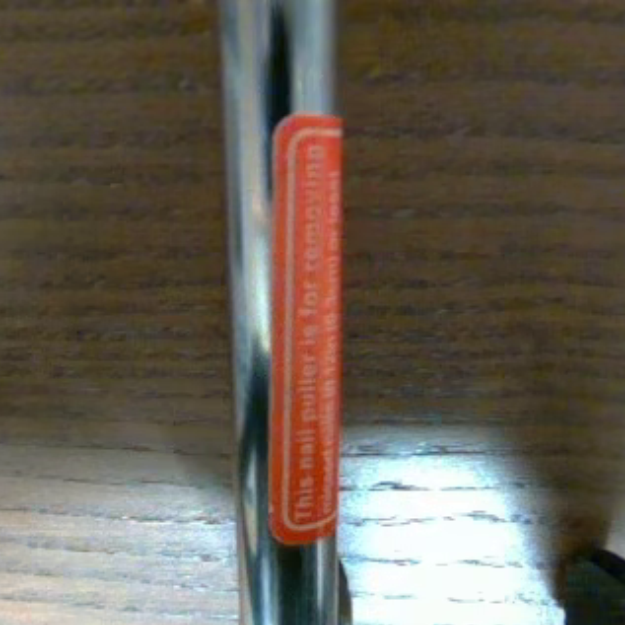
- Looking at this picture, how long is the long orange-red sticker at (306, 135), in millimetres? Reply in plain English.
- From one end to the other, the long orange-red sticker at (306, 135) is roughly 37 mm.
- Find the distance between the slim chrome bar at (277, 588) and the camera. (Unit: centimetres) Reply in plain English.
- From the lens, the slim chrome bar at (277, 588) is about 6.1 cm away.
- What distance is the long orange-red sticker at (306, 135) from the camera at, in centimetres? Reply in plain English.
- In camera coordinates, the long orange-red sticker at (306, 135) has a depth of 5.0 cm.
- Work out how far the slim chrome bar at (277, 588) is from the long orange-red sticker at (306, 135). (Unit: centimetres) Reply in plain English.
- The segment joining the slim chrome bar at (277, 588) and the long orange-red sticker at (306, 135) has a length of 4.1 cm.
